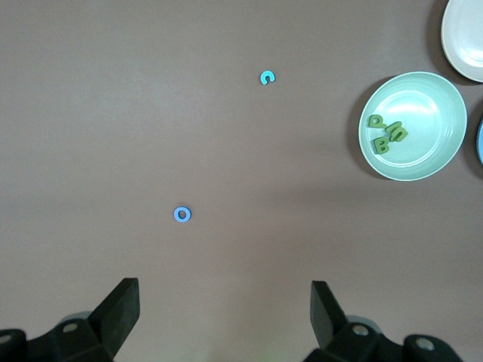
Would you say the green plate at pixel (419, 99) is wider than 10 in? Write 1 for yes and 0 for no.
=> 0
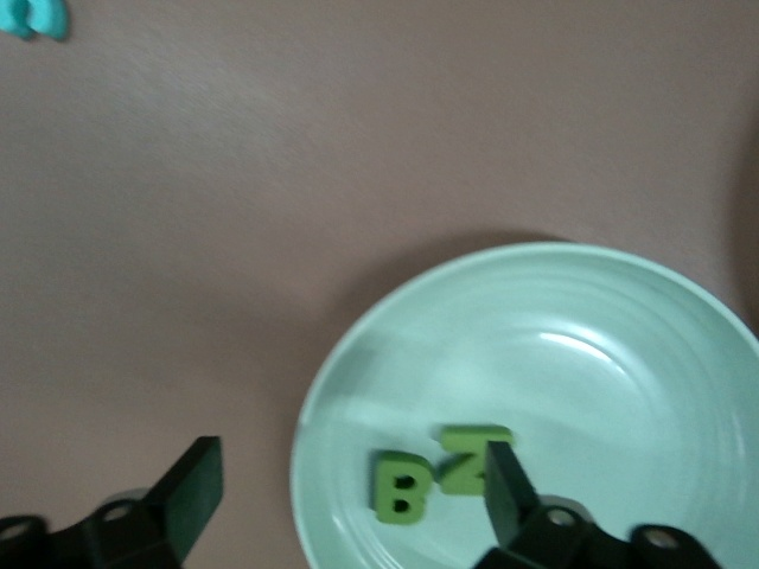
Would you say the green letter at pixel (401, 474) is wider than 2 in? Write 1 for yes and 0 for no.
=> 0
